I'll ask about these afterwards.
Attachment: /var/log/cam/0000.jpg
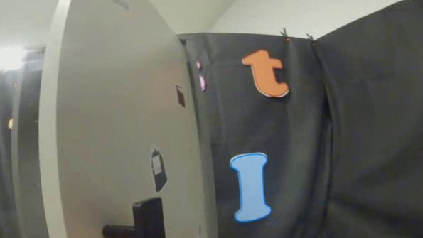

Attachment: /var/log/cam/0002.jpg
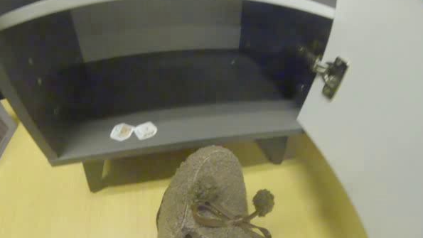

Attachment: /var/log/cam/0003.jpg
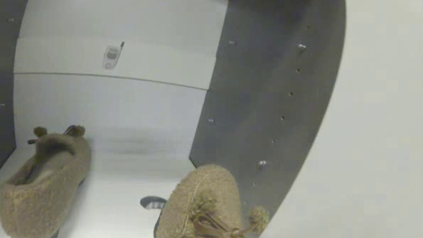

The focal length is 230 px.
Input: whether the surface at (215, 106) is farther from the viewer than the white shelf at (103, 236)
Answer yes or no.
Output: Yes.
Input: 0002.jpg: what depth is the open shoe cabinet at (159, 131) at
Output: 11.4in.
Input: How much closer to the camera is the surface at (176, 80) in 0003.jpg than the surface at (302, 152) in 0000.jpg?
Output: 18.9in.
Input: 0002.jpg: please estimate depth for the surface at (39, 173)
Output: 13.5in.
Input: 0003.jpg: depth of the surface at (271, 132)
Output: 10.3in.
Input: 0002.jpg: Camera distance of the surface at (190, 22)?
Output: 18.9in.
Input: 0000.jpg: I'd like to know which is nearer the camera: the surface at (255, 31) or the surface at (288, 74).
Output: The surface at (288, 74).
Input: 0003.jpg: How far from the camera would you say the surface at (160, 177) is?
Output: 14.0in.
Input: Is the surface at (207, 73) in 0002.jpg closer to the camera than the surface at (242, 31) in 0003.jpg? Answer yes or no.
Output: No.
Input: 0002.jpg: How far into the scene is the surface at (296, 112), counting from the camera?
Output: 14.2in.
